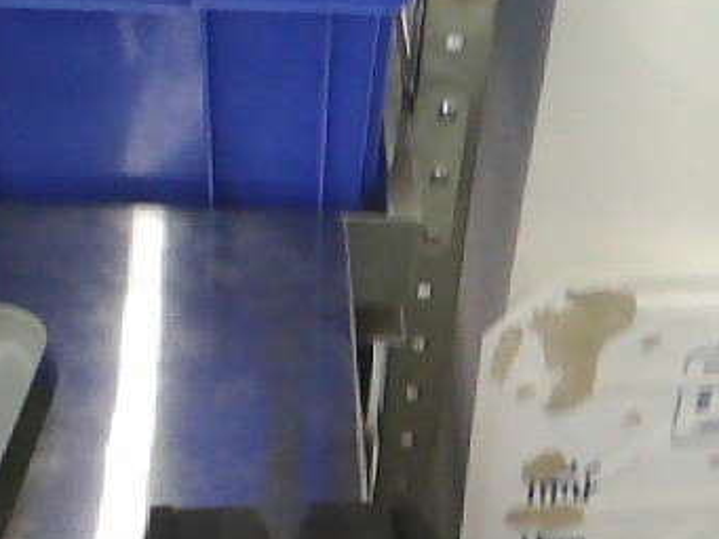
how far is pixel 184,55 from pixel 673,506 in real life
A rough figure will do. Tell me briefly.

About 0.67 m, straight-line.

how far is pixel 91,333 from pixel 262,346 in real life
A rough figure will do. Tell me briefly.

About 0.08 m, straight-line.

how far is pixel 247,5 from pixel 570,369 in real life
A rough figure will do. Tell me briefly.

About 0.49 m, straight-line.

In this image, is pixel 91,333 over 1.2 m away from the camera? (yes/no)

No.

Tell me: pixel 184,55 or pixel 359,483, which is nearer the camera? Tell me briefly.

pixel 359,483

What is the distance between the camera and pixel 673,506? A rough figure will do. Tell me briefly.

Approximately 0.99 m.

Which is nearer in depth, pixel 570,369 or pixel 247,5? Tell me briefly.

It's pixel 247,5.

